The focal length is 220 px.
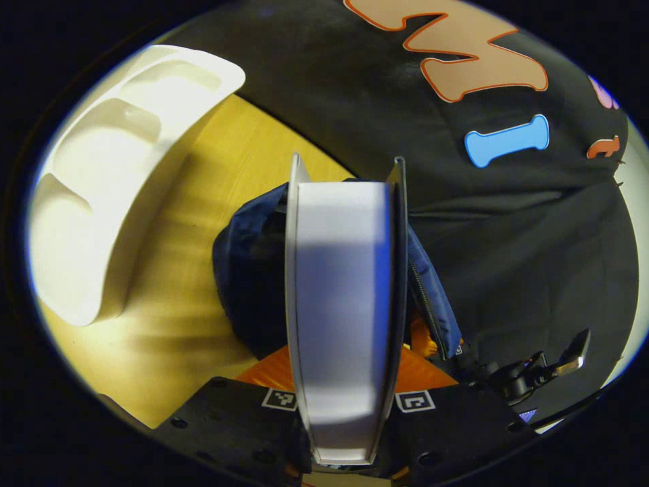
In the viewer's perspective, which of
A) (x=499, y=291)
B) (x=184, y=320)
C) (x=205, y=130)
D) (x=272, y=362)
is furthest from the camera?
(x=499, y=291)

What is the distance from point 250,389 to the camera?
0.226 feet

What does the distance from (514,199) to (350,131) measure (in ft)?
1.963

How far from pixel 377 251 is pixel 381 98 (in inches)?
16.15

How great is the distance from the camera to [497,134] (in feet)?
1.030

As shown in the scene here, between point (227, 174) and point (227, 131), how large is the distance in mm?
99

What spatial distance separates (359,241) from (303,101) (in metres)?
0.429

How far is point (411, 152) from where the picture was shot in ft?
1.482

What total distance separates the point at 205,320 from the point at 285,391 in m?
0.201

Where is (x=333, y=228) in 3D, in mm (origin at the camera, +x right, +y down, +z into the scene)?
(3, -5, 69)

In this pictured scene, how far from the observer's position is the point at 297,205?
0.071 meters

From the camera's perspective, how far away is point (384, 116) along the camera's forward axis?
14.14 inches

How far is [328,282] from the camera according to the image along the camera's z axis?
0.067m

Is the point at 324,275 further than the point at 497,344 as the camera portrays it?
No

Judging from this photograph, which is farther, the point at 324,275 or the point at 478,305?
the point at 478,305

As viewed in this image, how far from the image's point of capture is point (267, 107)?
365 millimetres

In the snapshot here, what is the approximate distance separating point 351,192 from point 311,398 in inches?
3.49

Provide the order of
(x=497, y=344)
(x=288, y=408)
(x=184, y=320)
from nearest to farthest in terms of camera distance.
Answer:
(x=288, y=408) → (x=184, y=320) → (x=497, y=344)

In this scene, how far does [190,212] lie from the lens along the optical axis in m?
0.244

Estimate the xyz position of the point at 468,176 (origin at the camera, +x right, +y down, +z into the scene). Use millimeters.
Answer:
(399, -222, 488)

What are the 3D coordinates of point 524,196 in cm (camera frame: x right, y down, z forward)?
(66.5, -19.1, 48.2)

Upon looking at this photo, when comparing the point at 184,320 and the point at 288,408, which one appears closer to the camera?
the point at 288,408

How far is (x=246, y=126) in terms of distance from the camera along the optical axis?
1.091ft
